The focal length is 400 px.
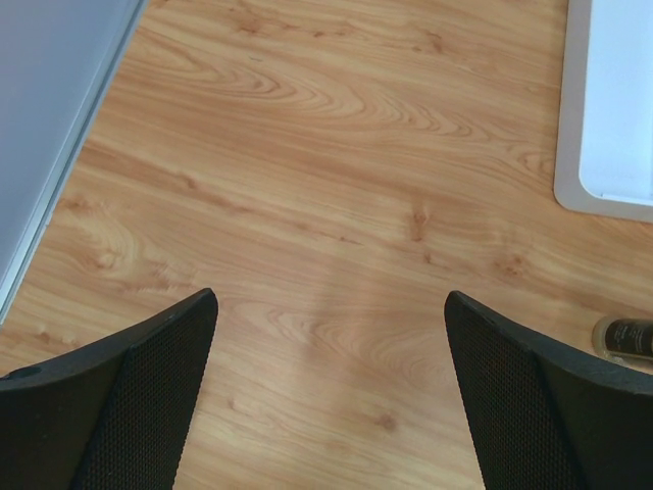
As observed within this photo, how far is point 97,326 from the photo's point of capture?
1.134 ft

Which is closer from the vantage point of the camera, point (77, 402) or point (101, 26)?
point (77, 402)

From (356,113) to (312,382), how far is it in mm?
244

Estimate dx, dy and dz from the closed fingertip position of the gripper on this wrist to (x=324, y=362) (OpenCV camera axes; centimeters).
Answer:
(-0.6, 7.6, 18.7)

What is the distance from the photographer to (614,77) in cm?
36.7

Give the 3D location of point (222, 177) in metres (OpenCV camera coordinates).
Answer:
(-0.101, -0.065, 0.365)

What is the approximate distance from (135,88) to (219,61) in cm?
8.6

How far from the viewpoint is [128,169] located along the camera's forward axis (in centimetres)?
36.9

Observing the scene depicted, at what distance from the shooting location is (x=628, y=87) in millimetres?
365

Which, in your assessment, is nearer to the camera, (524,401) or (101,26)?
(524,401)

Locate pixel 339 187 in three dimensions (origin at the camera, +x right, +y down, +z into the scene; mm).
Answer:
(5, -55, 361)

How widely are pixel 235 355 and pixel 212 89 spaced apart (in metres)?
0.249

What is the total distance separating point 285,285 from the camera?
1.140 feet

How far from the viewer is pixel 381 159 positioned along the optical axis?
1.193 ft

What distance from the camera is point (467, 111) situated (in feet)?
1.211

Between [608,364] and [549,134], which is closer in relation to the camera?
[608,364]

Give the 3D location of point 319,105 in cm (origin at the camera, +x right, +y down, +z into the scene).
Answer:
(-1.3, -13.4, 37.4)

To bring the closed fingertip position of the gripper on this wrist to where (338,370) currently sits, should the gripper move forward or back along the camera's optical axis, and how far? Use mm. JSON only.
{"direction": "forward", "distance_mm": 185}

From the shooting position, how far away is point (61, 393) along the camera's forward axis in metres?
0.065

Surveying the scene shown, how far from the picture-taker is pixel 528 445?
3.44 inches

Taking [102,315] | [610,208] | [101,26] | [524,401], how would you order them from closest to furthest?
[524,401] → [610,208] → [102,315] → [101,26]

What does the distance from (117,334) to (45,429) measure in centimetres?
4.1

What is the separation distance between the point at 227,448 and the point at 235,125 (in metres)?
0.285

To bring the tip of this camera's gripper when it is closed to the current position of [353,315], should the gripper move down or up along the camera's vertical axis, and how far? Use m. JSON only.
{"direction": "down", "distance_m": 0.038}

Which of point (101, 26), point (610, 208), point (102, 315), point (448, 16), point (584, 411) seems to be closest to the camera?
point (584, 411)

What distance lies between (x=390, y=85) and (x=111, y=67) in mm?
302

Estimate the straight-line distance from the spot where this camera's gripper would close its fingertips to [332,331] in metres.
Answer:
0.197
